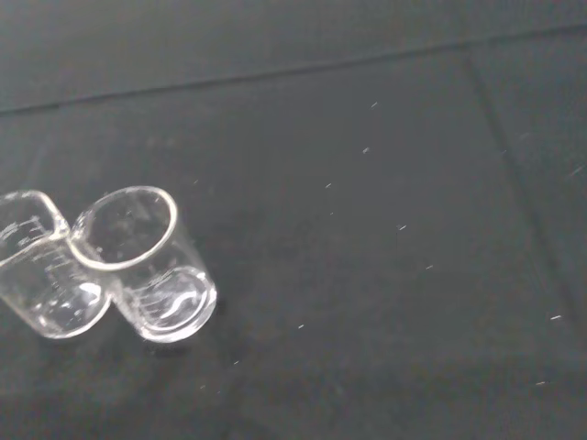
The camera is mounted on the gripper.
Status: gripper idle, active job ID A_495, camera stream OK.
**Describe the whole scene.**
Two clear, empty-looking beakers sit close together at the left, the leftmost one cut off by the edge of the photo. They are on a dark surface with visible crease or seam lines and scattered small pale flecks. The rest of the surface is bare.

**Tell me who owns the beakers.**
The photo can't show who owns the beakers.

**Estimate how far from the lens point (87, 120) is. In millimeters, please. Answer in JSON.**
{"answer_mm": 601}

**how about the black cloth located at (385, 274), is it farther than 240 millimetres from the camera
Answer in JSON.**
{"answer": true}

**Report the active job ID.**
A_495

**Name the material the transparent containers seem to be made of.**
Clear glass, or possibly plastic

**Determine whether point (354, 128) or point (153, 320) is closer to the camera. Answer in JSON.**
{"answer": "point (153, 320)"}

